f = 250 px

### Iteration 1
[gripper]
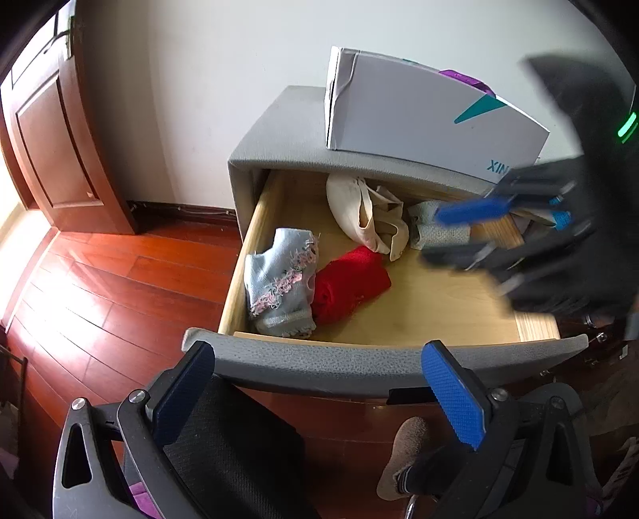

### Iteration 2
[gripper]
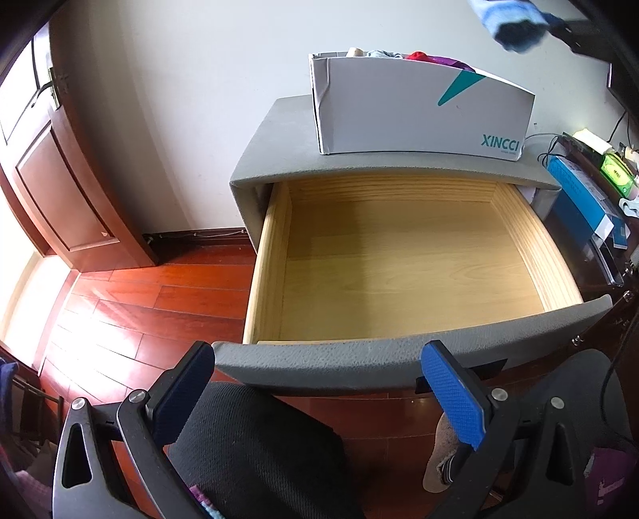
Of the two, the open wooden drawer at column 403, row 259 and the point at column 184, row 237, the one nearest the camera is the open wooden drawer at column 403, row 259.
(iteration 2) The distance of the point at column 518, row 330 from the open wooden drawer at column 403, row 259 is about twenty centimetres.
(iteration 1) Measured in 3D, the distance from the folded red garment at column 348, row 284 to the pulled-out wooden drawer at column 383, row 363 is eleven centimetres.
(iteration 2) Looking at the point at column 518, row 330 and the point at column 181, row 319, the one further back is the point at column 181, row 319.
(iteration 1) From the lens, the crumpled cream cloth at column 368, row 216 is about twenty-seven centimetres away.
